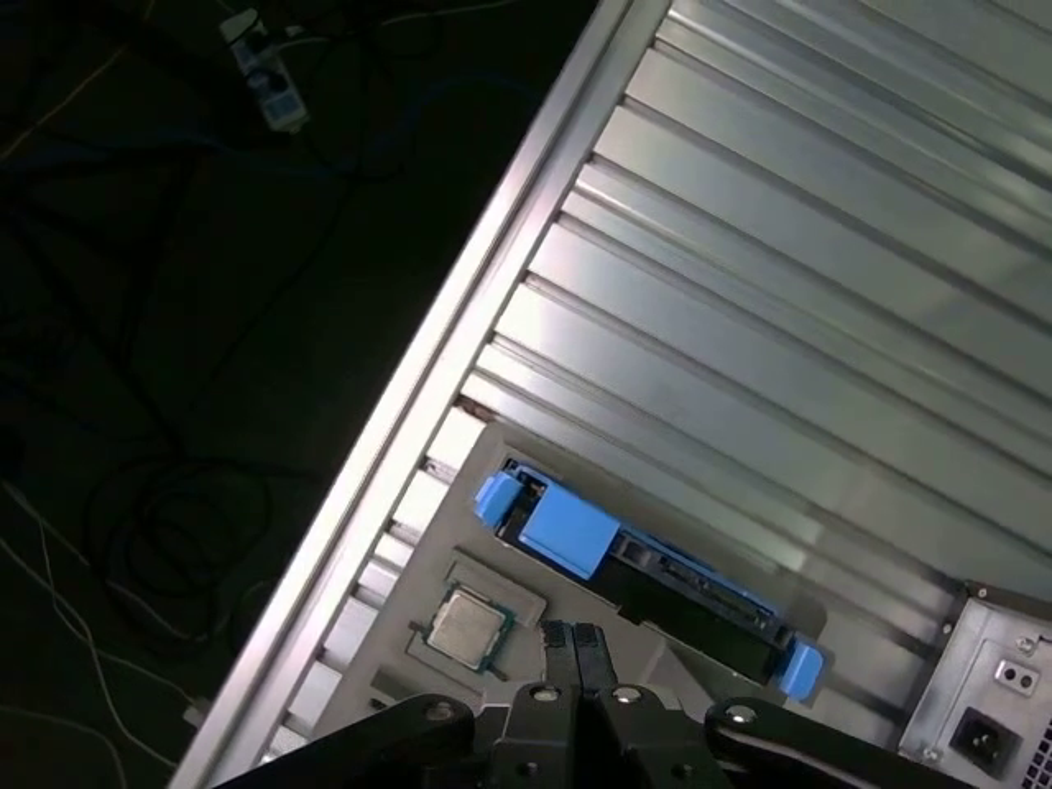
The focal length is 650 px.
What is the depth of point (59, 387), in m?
1.17
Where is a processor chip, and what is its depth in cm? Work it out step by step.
Location: (469, 628)
Endpoints: (437, 612), (499, 646)
Size in pixels = √((499 − 437)² + (646 − 612)²) = 71 px
Real size ≈ 3.7 cm
Distance from the camera = focal length × real size ÷ size in pixels = 650 × 3.7 ÷ 71 = 33.9 cm
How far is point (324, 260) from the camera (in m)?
1.19
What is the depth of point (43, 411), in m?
1.17
